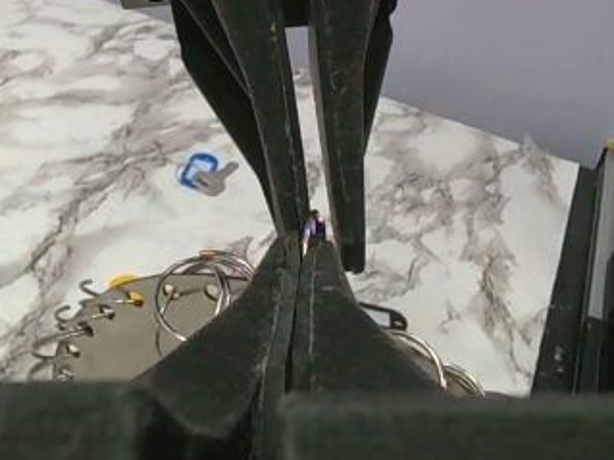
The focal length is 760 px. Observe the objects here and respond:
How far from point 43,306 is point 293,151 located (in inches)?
13.02

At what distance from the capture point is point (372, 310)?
0.487m

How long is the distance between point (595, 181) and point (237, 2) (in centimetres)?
62.0

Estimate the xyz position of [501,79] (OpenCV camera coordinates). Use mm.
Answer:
(201, -155, 763)

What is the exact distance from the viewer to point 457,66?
77.3cm

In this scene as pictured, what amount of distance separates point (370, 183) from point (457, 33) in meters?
0.235

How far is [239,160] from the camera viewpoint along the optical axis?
609 mm

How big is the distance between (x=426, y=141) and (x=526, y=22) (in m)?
0.164

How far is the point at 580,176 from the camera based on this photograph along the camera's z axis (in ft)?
2.296

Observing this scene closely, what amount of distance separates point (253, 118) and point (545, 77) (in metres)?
0.633

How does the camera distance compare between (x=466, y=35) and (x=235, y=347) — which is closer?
(x=235, y=347)

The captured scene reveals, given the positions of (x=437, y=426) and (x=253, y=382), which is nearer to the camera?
(x=437, y=426)

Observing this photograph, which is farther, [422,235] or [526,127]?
[526,127]

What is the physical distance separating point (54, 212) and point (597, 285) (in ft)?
1.285

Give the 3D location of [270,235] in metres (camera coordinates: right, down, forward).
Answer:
(-0.025, 0.003, 0.535)

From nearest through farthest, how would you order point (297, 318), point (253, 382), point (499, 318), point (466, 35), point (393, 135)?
1. point (253, 382)
2. point (297, 318)
3. point (499, 318)
4. point (393, 135)
5. point (466, 35)

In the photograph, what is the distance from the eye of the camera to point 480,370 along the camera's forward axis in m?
0.464

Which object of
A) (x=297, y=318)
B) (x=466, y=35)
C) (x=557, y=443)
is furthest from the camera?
(x=466, y=35)

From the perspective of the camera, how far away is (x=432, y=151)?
686mm

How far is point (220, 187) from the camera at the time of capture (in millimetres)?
572

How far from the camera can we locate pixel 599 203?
0.666m

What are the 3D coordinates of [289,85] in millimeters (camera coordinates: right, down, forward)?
(-3, -29, 152)

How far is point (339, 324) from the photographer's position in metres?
0.102
